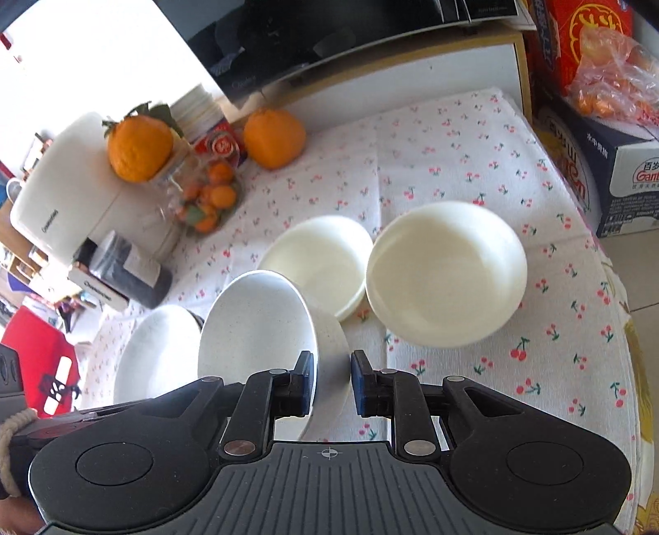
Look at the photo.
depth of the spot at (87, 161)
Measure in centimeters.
32.5
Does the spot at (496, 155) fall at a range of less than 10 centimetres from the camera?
no
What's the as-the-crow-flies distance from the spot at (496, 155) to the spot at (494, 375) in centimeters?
24.1
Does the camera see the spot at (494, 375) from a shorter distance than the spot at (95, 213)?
yes
